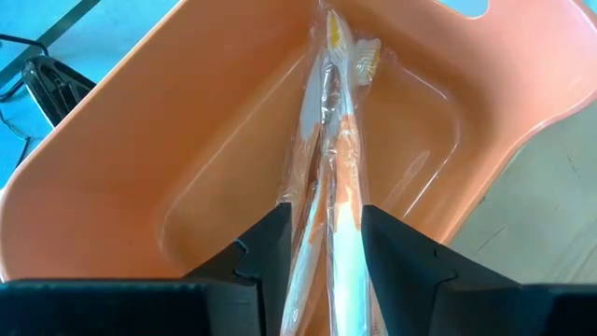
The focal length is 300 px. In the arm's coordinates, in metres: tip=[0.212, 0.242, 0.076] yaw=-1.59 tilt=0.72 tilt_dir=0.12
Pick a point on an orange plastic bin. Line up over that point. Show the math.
Orange plastic bin: pixel (140, 168)
Where the gripper would land: (330, 231)
Offset right in the image ≈ -0.090 m
Offset up in the image ≈ 0.031 m
Image right, in the arm's axes = (cos(yaw), sin(yaw)) = (cos(-1.59), sin(-1.59)) = (-0.019, -1.000)
Image up, in the arm's axes = (-sin(yaw), cos(yaw)) = (1.000, -0.019)
Move = offset right * image right + offset up * image up = -0.090 * (-0.019, -1.000) + 0.031 * (1.000, -0.019) = (0.033, 0.089) m
Goal = tip + move = (0.212, 0.242) + (0.033, 0.089) = (0.245, 0.331) m
Length of the move = sqrt(0.033^2 + 0.089^2) = 0.095 m
Already lined up (within 0.02 m)? 0.095 >= 0.02, so no
